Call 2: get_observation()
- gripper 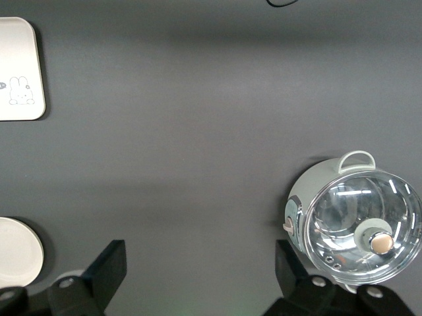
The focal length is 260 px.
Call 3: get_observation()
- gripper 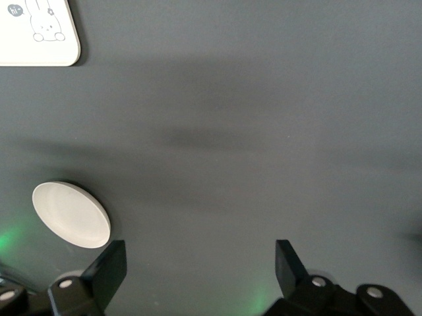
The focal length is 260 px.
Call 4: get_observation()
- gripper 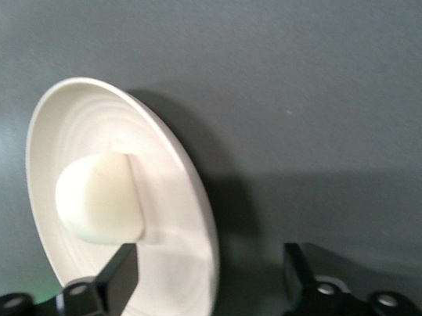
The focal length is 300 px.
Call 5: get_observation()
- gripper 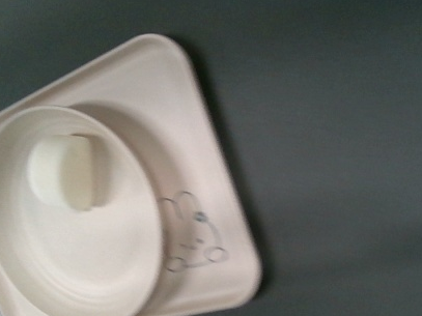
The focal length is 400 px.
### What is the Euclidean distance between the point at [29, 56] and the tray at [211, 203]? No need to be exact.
21 centimeters

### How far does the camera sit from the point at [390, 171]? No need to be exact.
26 centimeters

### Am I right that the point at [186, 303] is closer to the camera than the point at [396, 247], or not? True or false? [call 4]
False

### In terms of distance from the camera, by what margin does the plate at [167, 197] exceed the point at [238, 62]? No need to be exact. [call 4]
4 centimeters

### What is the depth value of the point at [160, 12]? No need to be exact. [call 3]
34 centimeters

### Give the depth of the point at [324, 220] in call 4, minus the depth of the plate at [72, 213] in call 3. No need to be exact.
-47 centimeters

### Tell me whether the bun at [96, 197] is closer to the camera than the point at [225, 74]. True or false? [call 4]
False

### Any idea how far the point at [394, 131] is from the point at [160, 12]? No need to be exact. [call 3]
35 centimeters

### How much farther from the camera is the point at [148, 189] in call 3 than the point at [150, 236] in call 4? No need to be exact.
30 centimeters

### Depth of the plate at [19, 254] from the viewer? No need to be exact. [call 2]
67 centimeters

